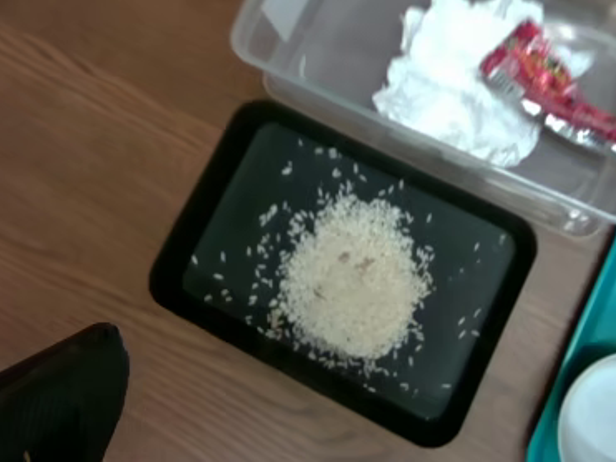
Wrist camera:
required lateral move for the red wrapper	Right
